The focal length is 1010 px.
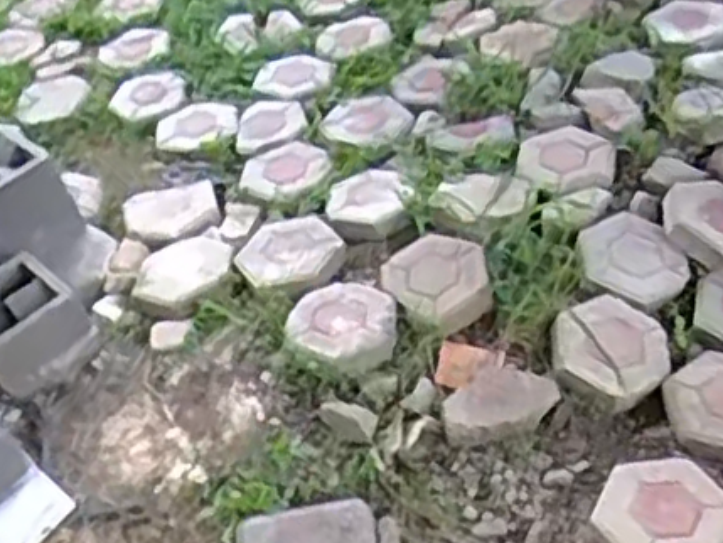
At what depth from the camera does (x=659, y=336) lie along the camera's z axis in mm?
1797

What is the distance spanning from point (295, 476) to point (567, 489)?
0.436 meters

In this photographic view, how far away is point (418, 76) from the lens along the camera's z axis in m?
2.283

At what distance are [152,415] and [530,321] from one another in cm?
69.6

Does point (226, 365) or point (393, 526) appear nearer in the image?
point (393, 526)

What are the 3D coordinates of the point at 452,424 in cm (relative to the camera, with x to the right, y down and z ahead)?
(15.3, 25.5, 168.5)

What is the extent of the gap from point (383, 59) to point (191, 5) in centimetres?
57.2

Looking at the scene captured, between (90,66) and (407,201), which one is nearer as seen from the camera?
(407,201)

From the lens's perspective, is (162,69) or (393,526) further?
(162,69)

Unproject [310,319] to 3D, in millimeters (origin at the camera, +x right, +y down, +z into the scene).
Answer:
(-91, 86, 1821)

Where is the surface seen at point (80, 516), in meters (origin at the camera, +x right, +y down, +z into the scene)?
(-0.465, 0.405, 1.696)

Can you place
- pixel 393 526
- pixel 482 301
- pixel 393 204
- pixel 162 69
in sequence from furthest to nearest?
pixel 162 69 → pixel 393 204 → pixel 482 301 → pixel 393 526

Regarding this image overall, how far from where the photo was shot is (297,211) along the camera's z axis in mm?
2095

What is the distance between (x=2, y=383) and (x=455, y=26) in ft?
4.283

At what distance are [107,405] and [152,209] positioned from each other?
0.474 meters

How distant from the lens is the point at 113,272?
2064 mm

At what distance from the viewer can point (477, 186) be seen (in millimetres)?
2022

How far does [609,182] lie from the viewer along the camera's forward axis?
204.7cm

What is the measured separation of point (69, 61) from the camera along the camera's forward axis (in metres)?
2.621

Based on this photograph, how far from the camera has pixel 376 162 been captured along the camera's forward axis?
212.4 centimetres

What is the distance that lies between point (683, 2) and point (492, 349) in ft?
3.896

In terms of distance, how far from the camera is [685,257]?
1878mm

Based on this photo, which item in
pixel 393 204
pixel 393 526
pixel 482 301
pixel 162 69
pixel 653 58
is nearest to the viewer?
pixel 393 526
